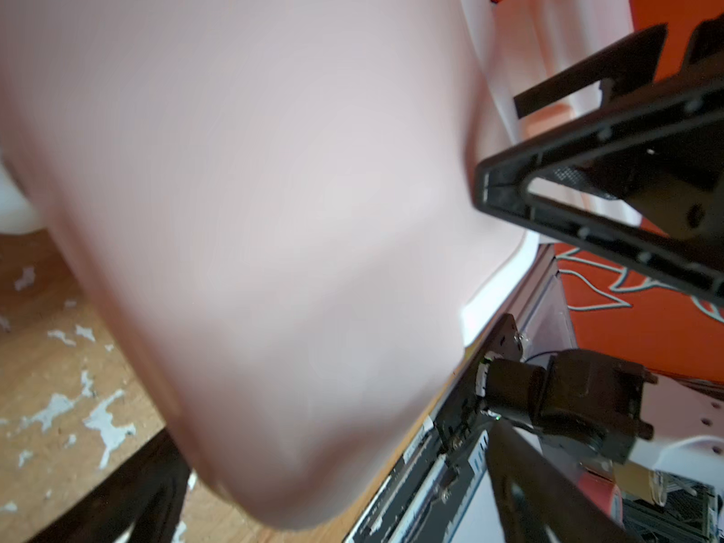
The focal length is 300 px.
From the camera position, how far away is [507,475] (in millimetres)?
87

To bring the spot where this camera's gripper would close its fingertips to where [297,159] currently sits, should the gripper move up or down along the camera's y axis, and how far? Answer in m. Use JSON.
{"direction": "up", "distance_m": 0.067}

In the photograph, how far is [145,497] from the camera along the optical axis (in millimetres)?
72

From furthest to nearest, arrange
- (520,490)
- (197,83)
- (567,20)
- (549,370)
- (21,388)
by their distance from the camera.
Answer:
(549,370) > (567,20) > (21,388) > (520,490) > (197,83)

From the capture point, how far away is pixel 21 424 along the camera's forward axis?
133mm

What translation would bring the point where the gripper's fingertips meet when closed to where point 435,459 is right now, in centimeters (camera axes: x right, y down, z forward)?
(8.4, 14.2, 24.3)

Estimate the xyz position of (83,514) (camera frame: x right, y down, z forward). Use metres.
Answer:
(-0.056, 0.046, 0.059)

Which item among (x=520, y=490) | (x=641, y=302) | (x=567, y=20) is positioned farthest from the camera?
(x=641, y=302)

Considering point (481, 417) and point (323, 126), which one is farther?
point (481, 417)

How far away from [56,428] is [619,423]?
423mm

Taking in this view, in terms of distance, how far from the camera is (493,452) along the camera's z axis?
9.2 cm

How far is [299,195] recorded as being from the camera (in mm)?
54

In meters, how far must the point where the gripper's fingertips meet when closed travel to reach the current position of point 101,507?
0.060

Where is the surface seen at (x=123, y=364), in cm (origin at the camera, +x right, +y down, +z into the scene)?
(-13.0, 4.7, 15.9)

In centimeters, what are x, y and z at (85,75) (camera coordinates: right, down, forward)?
(-4.4, -2.9, 4.5)

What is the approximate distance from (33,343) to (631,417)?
0.452 metres

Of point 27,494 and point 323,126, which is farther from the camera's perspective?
point 27,494

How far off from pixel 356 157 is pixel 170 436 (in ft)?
0.278

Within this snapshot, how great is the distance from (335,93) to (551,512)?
9.5 cm

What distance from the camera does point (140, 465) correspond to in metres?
0.071

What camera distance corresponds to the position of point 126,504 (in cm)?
6.6

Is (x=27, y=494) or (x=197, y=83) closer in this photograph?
(x=197, y=83)

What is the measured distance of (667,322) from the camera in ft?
1.739

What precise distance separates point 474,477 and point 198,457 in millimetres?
398

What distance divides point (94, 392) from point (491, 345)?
1.331 feet

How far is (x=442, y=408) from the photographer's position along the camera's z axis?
1.137 feet

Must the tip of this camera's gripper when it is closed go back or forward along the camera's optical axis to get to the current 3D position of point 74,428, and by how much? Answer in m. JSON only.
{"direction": "forward", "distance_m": 0.049}
